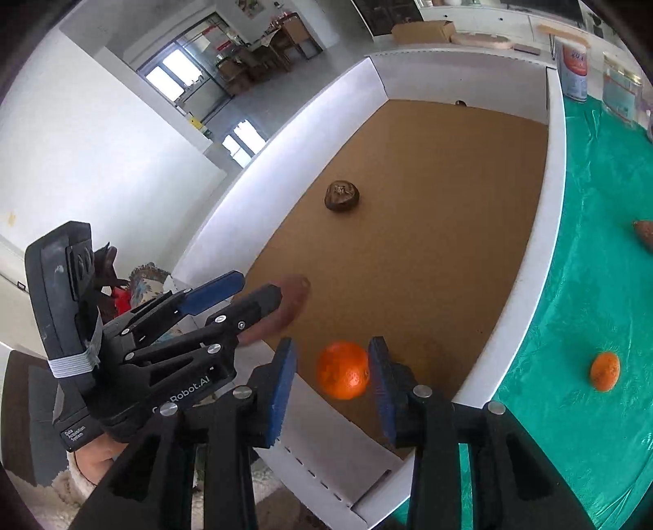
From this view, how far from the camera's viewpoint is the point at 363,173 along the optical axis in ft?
0.966

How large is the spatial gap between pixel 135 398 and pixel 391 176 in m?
0.304

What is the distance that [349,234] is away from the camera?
0.264 m

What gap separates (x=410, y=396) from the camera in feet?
0.250

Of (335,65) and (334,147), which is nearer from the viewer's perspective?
(334,147)

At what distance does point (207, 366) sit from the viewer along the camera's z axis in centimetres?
9.3

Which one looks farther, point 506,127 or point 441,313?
point 506,127

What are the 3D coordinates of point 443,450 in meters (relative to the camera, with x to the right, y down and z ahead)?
(0.030, 0.044, 0.050)

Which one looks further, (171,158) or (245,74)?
(245,74)

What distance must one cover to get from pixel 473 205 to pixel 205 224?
28.2 cm

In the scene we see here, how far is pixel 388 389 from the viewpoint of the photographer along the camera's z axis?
3.24 inches

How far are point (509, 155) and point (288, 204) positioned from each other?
28.6 centimetres

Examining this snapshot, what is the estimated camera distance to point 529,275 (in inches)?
3.41

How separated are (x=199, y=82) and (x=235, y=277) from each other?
544.5 cm

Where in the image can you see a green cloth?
(592,285)

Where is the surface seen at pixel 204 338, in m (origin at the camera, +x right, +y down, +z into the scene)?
(-0.064, 0.029, 0.114)

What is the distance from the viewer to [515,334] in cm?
8.1

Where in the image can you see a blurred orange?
(343, 369)

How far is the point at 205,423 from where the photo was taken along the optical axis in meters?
0.062
